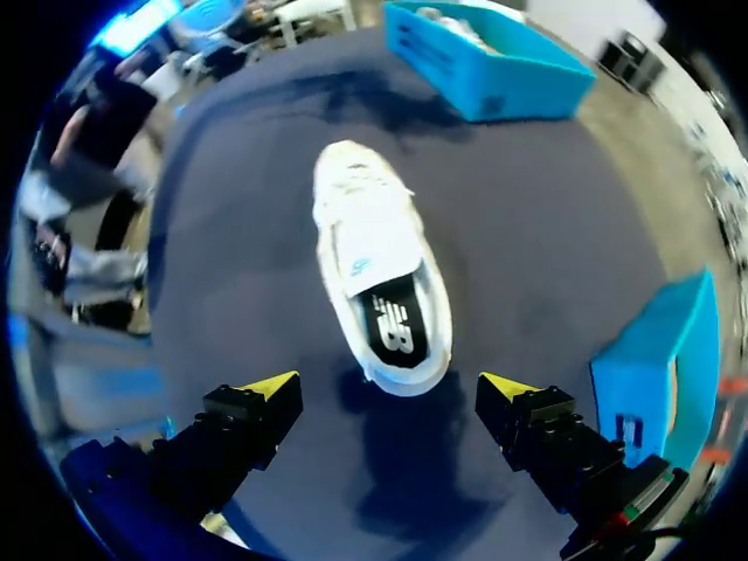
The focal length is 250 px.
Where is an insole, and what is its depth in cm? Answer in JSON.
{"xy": [395, 327], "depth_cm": 18.1}
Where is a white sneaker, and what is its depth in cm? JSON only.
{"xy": [378, 265], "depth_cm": 17.6}
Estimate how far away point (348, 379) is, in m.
0.259
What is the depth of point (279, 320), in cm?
27.4
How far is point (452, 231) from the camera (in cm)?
28.9
